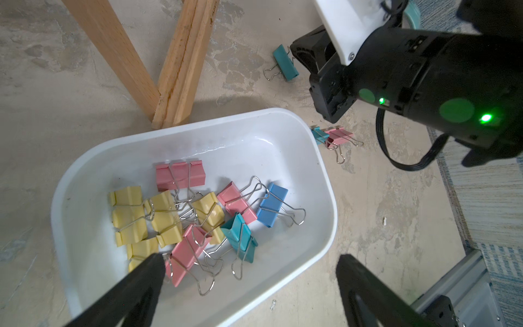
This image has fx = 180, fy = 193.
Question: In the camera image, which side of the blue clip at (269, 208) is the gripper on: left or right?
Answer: Left

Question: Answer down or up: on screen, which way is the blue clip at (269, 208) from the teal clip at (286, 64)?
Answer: Down

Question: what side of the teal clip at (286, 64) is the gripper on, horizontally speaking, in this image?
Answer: Left

